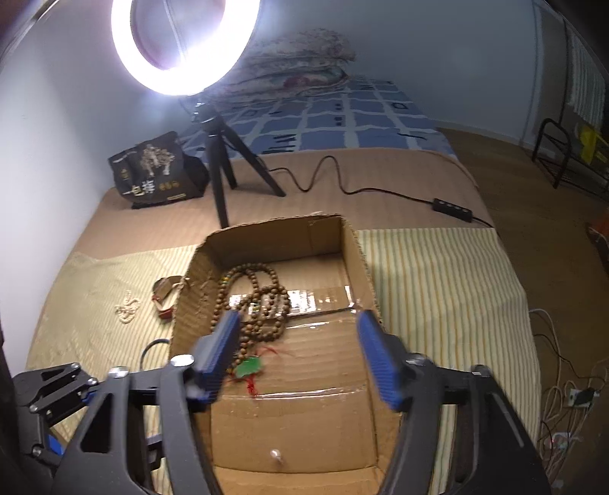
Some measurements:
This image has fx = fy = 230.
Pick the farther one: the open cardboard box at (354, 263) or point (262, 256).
Point (262, 256) is further away.

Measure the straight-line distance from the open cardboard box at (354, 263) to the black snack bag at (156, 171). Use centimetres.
Approximately 41.0 centimetres.

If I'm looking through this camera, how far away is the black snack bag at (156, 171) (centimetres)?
Estimated at 38.1 centimetres.

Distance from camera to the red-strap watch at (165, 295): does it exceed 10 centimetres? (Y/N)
Y

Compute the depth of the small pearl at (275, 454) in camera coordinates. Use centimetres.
Around 14.6 centimetres.

